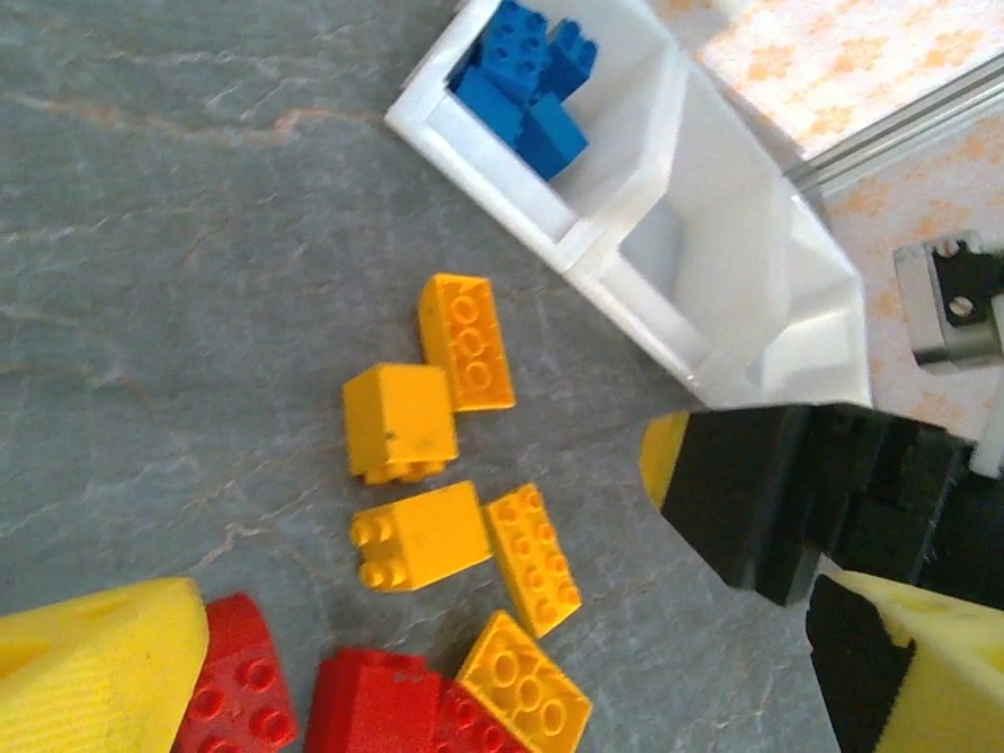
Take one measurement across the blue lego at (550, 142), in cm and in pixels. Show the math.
Physical size ≈ 3.7 cm
Edges: (526, 111), (568, 164)
Size in the image = sqrt((568 - 526)^2 + (164 - 111)^2) = 68 px
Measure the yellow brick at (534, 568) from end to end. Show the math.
Physical size ≈ 6.1 cm
Edges: (507, 496), (556, 623)
Size in the image = sqrt((556 - 507)^2 + (623 - 496)^2) = 136 px
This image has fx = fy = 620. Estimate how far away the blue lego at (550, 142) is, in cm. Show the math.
Distance from the camera = focal length * physical size / size in the image = 620 * 3.7 / 68 = 33.7 cm
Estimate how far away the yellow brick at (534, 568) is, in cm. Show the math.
Distance from the camera = focal length * physical size / size in the image = 620 * 6.1 / 136 = 27.8 cm
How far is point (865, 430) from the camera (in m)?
0.17
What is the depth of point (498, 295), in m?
0.34
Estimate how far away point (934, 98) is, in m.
0.70
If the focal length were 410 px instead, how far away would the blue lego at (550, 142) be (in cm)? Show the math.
Distance from the camera = focal length * physical size / size in the image = 410 * 3.7 / 68 = 22.3 cm
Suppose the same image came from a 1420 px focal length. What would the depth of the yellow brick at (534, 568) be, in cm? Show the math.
Distance from the camera = focal length * physical size / size in the image = 1420 * 6.1 / 136 = 63.7 cm
